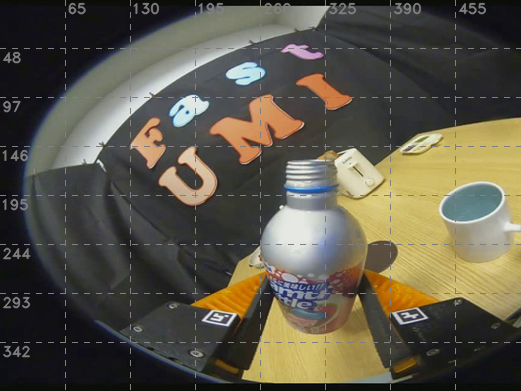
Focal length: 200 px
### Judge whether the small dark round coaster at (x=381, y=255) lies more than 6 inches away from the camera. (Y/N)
Y

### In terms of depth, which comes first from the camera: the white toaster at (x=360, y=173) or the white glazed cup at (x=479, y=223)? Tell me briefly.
the white glazed cup

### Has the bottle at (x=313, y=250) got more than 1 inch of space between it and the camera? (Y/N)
Y

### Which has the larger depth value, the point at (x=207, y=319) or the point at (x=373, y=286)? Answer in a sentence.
The farther one is the point at (x=373, y=286).

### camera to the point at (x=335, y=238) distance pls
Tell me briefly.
3.6 inches or so.

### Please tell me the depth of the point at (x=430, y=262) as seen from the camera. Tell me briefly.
6.4 inches, roughly.

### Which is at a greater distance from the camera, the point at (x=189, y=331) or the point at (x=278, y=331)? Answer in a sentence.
My answer is the point at (x=278, y=331).

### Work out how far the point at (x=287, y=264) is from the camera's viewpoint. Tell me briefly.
3.8 inches, roughly.

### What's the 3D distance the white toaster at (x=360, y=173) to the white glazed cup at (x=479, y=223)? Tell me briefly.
About 16.4 inches apart.

